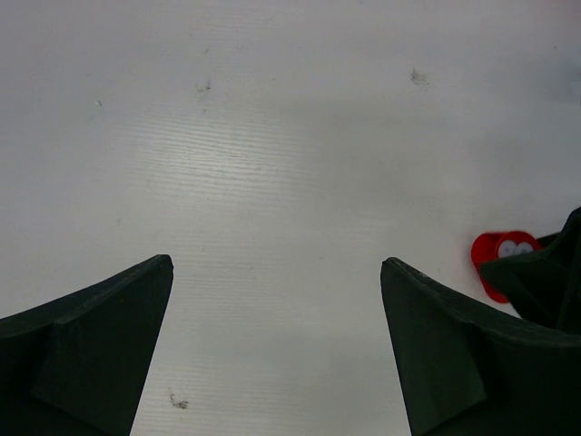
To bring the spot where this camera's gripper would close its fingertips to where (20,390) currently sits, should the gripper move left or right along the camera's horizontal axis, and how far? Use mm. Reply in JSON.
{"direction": "left", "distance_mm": 45}

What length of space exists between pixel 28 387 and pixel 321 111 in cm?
29.4

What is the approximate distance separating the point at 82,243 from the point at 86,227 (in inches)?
0.56

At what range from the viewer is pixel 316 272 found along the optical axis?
1.010 feet

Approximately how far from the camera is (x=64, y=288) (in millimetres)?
296

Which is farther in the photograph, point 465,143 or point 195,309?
point 465,143

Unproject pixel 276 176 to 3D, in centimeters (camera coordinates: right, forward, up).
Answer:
(-0.9, 31.2, 4.1)

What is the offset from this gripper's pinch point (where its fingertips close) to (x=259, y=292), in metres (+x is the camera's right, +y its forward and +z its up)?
(-0.018, 0.155, -0.043)

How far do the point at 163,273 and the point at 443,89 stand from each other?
304mm

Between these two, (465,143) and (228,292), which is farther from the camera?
(465,143)

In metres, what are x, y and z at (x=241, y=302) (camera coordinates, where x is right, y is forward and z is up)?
(-0.038, 0.303, -0.067)

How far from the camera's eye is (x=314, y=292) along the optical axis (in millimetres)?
306

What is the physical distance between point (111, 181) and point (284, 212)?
0.15 meters

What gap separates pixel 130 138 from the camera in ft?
1.01

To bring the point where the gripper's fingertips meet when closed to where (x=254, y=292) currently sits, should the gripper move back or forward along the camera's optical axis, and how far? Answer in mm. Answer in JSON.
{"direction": "forward", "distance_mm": 154}

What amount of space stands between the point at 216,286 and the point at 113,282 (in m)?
0.20

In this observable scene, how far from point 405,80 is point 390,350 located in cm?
24.3

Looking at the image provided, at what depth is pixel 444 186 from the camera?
1.047ft

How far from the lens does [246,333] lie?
0.30 meters

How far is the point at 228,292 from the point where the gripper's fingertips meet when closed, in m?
0.17

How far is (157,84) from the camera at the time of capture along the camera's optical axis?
0.31 meters

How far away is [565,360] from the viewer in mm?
50

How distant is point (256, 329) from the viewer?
0.990ft

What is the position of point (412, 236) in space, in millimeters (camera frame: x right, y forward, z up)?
(112, 314, -12)
